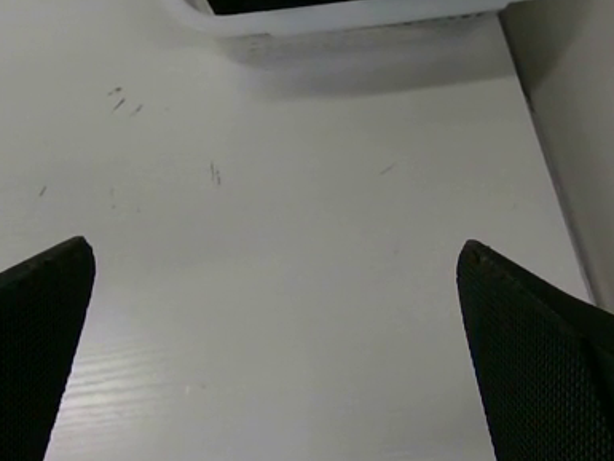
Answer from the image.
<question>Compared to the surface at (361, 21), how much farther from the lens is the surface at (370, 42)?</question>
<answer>10.2 centimetres</answer>
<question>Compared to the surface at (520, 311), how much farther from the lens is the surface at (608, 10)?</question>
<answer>29.0 centimetres</answer>
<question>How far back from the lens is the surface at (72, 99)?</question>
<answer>43.9 centimetres</answer>
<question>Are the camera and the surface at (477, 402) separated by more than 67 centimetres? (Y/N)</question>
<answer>N</answer>
